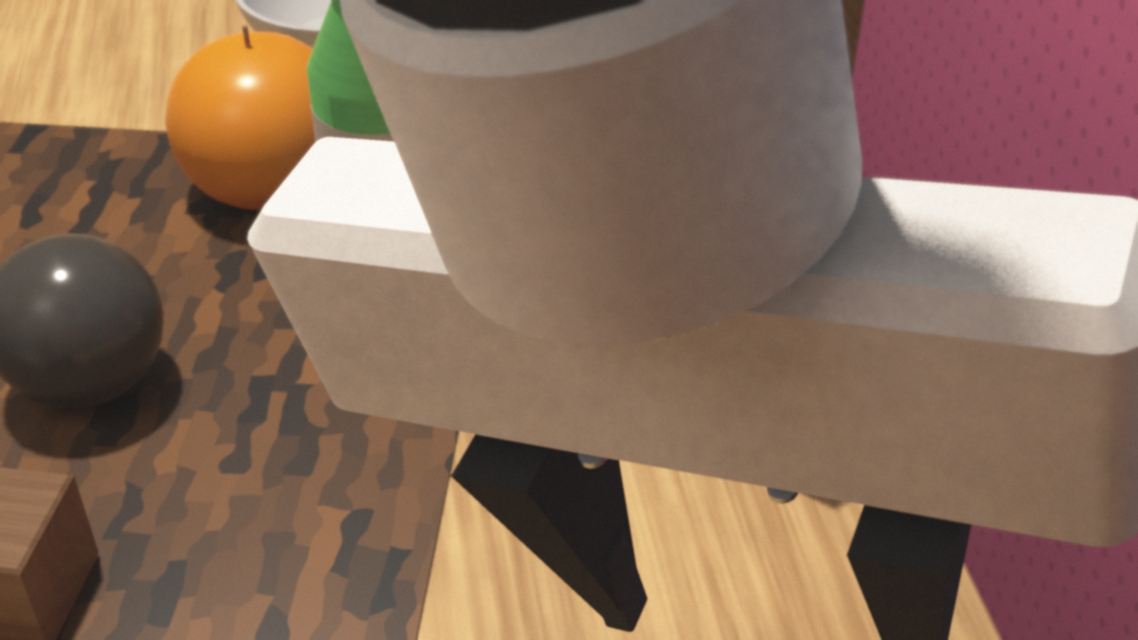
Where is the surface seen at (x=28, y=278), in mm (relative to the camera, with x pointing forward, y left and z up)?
(506, 196, 15)

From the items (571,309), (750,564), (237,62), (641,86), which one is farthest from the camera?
(237,62)

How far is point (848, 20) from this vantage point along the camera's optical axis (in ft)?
7.359

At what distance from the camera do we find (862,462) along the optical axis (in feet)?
0.672

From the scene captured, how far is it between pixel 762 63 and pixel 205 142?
476mm

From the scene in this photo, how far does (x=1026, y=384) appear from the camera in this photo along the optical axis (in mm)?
180

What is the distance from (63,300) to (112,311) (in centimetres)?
1.7

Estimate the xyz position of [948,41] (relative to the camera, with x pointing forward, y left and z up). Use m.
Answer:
(0.833, -0.226, 0.166)

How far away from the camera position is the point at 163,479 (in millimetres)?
518

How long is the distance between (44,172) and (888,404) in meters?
0.564

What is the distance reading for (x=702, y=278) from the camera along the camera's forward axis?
0.575ft

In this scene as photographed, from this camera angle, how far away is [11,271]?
0.510 m

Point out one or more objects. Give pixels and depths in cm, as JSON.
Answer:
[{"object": "ball", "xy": [76, 321], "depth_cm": 50.4}]

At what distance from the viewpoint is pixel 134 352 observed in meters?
0.521

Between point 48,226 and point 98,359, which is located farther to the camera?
point 48,226

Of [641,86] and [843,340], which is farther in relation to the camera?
[843,340]

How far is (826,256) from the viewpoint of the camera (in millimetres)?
189

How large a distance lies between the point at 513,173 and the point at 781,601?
0.345 m
